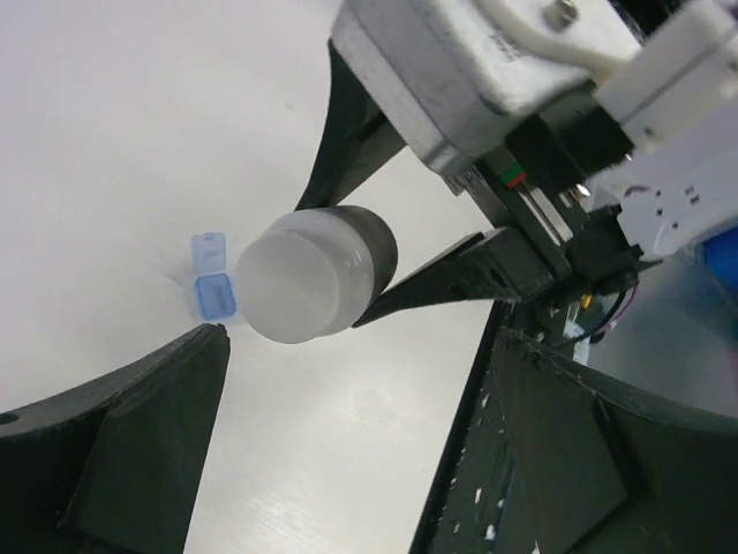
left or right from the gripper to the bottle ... left
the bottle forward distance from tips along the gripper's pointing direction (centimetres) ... 1.6
